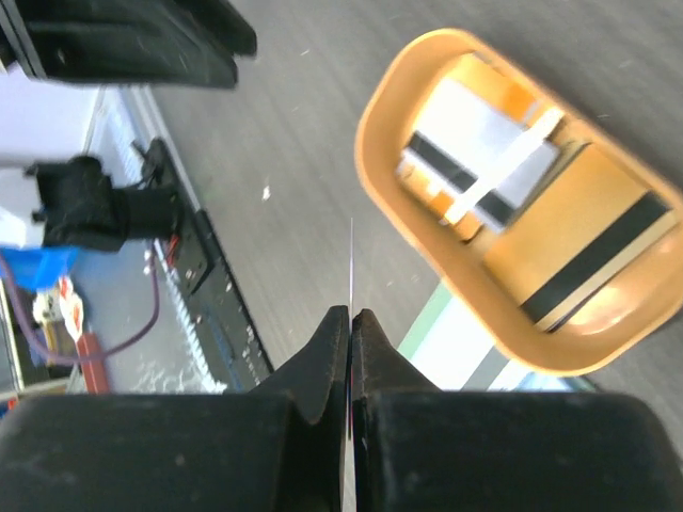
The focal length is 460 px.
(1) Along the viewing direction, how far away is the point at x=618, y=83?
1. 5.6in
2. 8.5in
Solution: 2
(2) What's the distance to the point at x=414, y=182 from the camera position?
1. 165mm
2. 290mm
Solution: 2
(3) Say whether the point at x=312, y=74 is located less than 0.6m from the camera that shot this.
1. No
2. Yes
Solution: 2
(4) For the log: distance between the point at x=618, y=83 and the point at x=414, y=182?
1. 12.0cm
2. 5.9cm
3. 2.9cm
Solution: 1
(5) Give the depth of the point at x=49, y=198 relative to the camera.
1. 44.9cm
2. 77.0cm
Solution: 1
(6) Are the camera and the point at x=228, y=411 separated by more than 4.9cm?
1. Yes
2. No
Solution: 2
